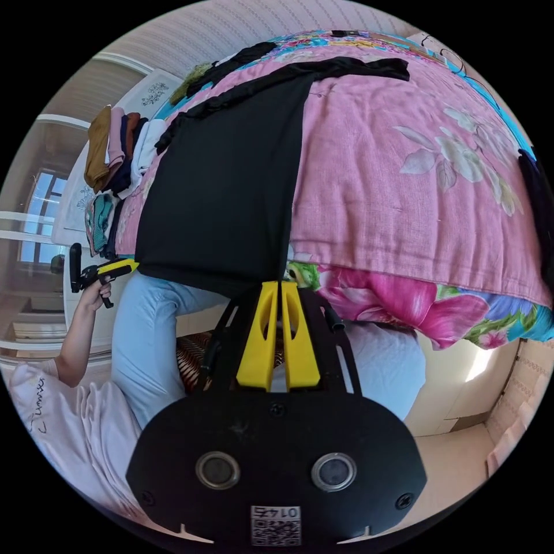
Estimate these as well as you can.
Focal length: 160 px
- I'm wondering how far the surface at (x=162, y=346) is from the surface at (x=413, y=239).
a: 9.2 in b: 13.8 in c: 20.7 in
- c: 20.7 in
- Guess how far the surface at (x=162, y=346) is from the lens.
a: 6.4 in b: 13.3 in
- b: 13.3 in
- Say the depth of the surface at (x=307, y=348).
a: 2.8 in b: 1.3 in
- a: 2.8 in
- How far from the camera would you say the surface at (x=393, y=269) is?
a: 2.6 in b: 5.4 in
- b: 5.4 in
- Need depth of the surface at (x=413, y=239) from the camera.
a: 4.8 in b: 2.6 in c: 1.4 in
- a: 4.8 in
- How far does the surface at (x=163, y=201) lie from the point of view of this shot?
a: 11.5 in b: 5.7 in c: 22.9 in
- a: 11.5 in
